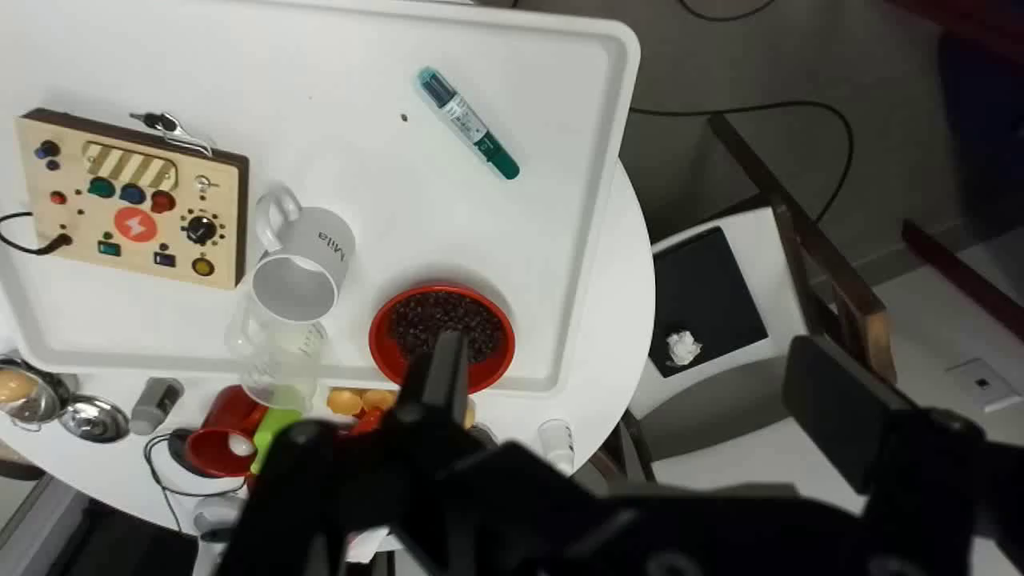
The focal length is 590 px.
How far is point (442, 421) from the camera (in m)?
0.115
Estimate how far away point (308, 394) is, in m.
0.647
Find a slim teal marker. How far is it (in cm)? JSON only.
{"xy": [450, 101], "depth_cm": 53.7}
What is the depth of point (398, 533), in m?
0.118
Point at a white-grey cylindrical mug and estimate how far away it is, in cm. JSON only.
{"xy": [286, 266], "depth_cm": 59.9}
